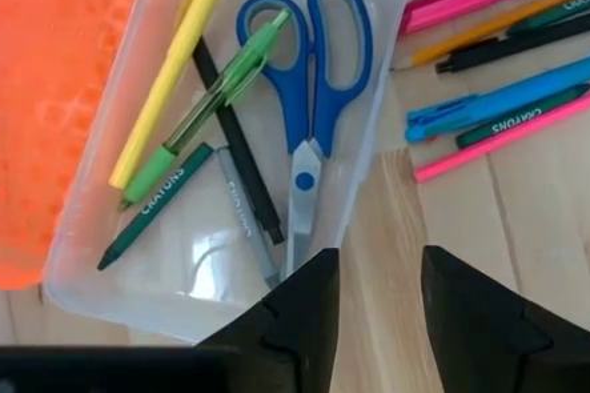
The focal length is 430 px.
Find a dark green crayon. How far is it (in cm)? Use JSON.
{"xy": [156, 203], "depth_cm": 23.1}
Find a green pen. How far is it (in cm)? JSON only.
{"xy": [215, 88], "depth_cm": 22.9}
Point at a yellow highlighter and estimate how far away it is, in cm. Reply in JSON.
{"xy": [169, 76], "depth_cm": 22.7}
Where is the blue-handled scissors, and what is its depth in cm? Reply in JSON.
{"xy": [308, 83], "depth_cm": 24.2}
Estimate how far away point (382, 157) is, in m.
0.250
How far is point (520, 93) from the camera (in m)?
0.245
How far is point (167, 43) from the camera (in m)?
0.234
